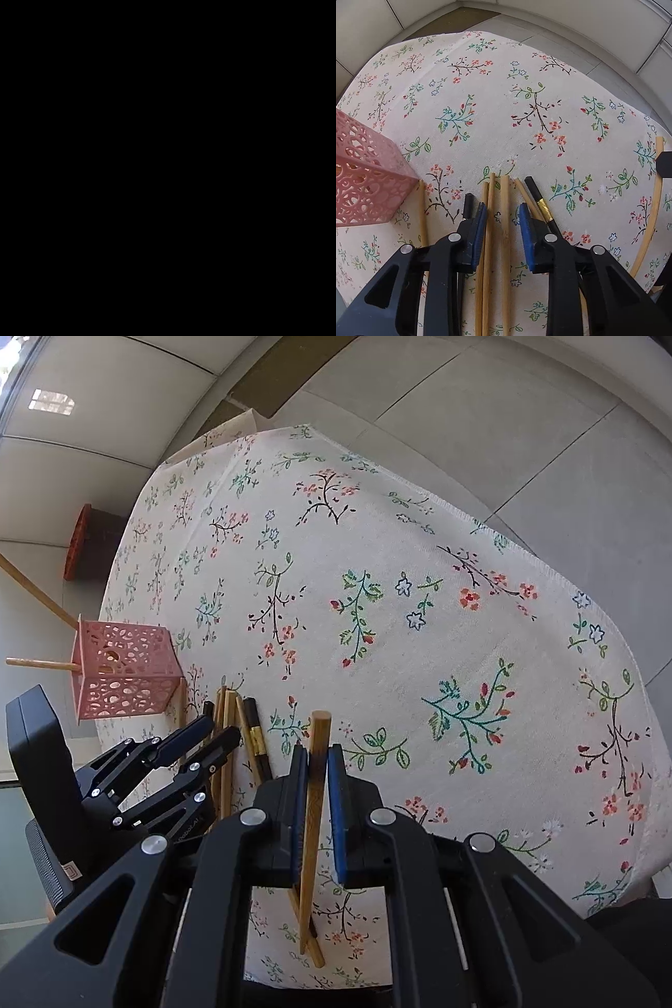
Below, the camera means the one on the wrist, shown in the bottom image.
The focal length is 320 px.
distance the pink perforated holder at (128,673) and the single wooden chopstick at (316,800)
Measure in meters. 0.215 meters
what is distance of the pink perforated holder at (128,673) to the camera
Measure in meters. 0.237 meters
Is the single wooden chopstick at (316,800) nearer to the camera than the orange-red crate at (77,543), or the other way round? the single wooden chopstick
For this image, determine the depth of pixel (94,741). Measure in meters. 0.510 meters
